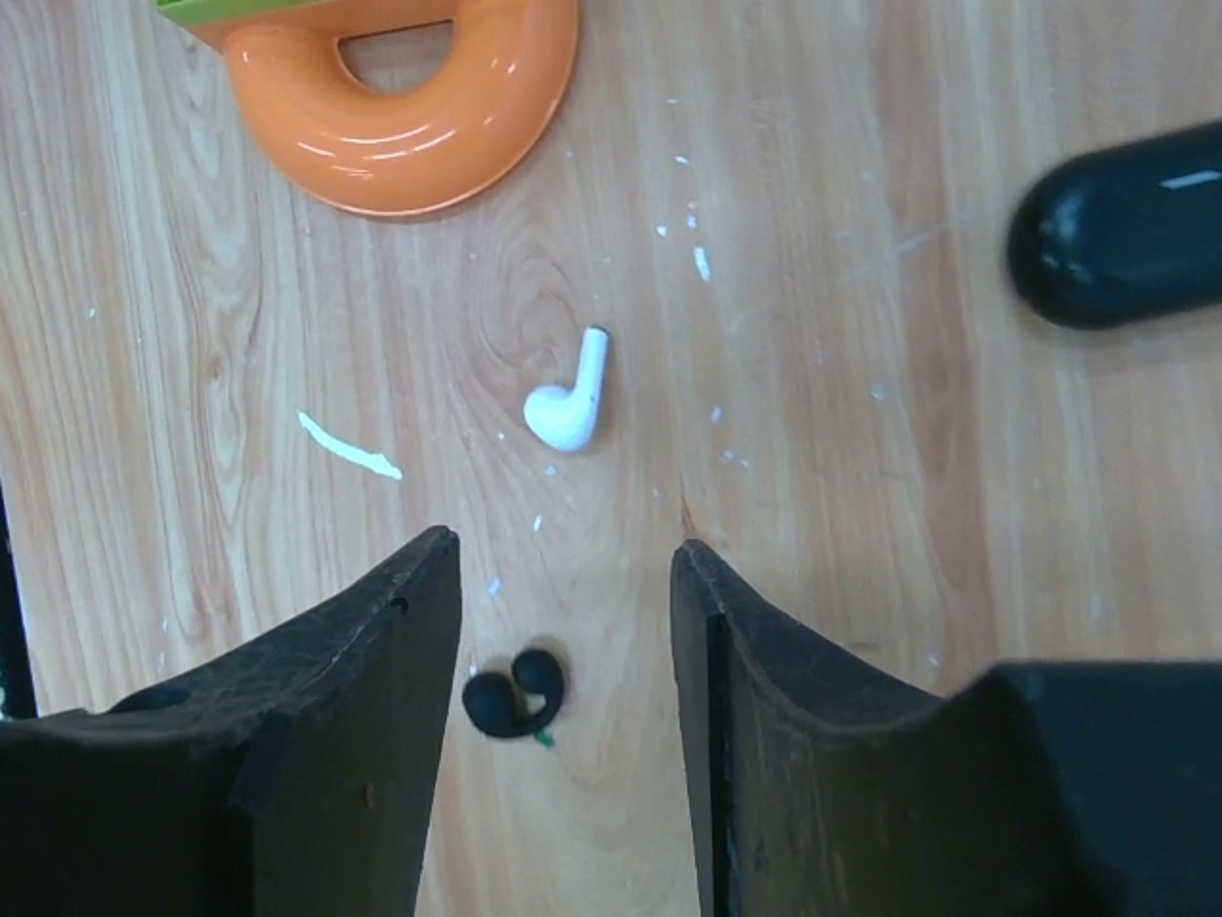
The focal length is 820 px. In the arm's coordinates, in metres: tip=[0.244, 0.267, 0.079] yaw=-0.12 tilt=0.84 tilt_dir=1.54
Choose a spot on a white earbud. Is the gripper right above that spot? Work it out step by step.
White earbud: at (560, 409)
Spot straight below the gripper: (602, 512)
Error right in the picture ≈ -0.009 m
Error up in the picture ≈ 0.027 m
Picture right, in the arm's axes = (cos(yaw), sin(yaw)) = (cos(-0.12), sin(-0.12)) = (0.993, -0.120)
Picture up, in the arm's axes = (-sin(yaw), cos(yaw)) = (0.120, 0.993)
Move = error right * picture right + error up * picture up = -0.009 * (0.993, -0.120) + 0.027 * (0.120, 0.993) = (-0.006, 0.028) m
Goal = tip + move = (0.244, 0.267) + (-0.006, 0.028) = (0.238, 0.295) m
Length of the move = sqrt((-0.006)^2 + 0.028^2) = 0.029 m
Lined up (within 0.02 m)? 0.029 >= 0.02, so no
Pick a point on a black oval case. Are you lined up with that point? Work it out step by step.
Black oval case: at (1179, 220)
Spot straight below the gripper: (602, 512)
Error right in the picture ≈ 0.125 m
Error up in the picture ≈ 0.065 m
Picture right, in the arm's axes = (cos(yaw), sin(yaw)) = (cos(-0.12), sin(-0.12)) = (0.993, -0.120)
Picture up, in the arm's axes = (-sin(yaw), cos(yaw)) = (0.120, 0.993)
Move = error right * picture right + error up * picture up = 0.125 * (0.993, -0.120) + 0.065 * (0.120, 0.993) = (0.132, 0.050) m
Goal = tip + move = (0.244, 0.267) + (0.132, 0.050) = (0.376, 0.317) m
Length of the move = sqrt(0.132^2 + 0.050^2) = 0.141 m
Lined up (within 0.02 m)? 0.141 >= 0.02, so no
